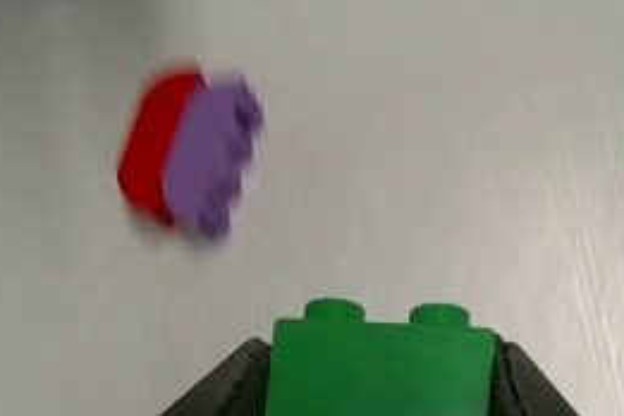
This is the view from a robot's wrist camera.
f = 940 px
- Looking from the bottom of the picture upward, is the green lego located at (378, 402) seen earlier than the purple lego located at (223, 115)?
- yes
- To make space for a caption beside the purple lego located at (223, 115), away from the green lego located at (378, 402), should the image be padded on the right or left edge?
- left
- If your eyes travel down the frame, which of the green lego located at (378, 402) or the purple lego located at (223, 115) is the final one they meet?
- the green lego
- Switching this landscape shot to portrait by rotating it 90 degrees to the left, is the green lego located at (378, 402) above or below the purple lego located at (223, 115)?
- above
